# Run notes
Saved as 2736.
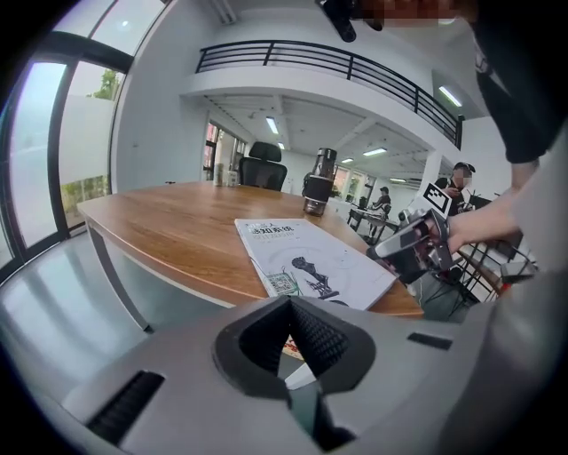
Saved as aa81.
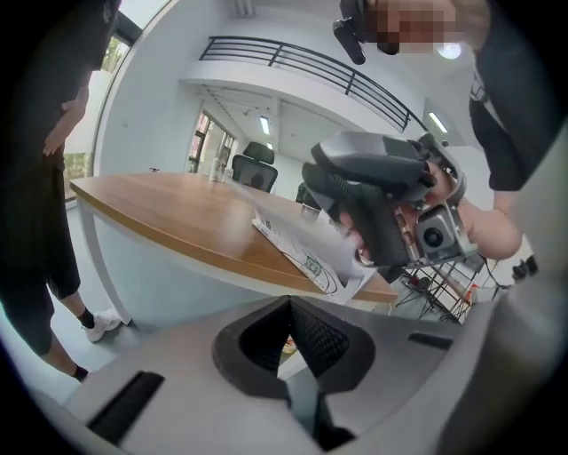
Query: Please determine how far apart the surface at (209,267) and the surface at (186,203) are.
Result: 0.2 meters
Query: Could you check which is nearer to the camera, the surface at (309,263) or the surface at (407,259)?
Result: the surface at (407,259)
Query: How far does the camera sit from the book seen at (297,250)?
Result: 0.2 meters
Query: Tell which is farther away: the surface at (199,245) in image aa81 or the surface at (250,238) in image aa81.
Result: the surface at (250,238) in image aa81
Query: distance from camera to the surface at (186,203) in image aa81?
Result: 0.3 meters
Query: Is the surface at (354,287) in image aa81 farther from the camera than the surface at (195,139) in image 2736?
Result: no
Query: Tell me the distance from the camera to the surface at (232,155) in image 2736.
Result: 5.2 meters
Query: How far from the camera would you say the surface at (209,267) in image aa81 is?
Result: 0.2 meters
